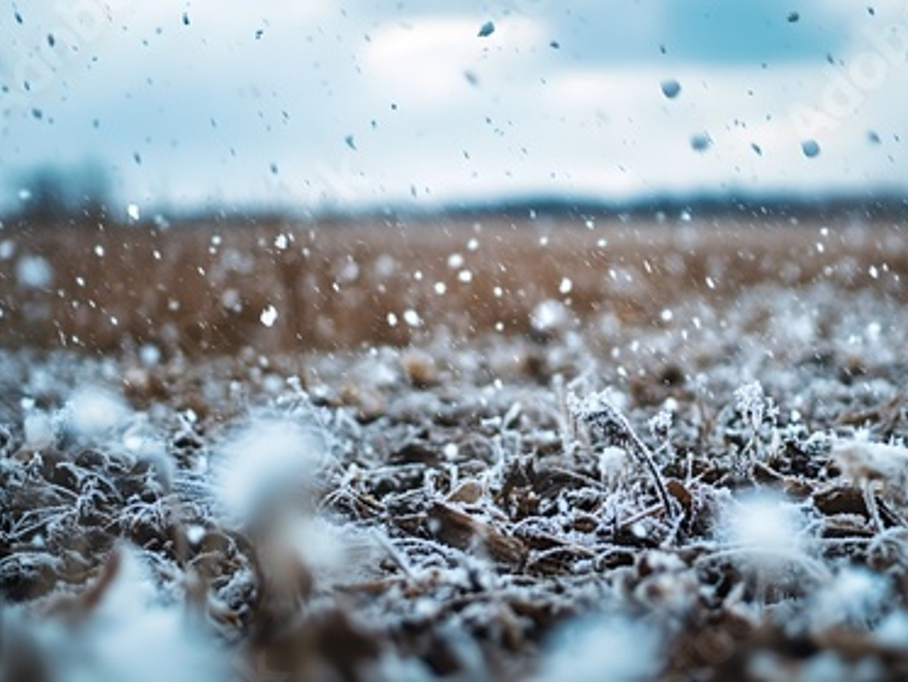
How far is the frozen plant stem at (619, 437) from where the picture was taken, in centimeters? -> 76.3
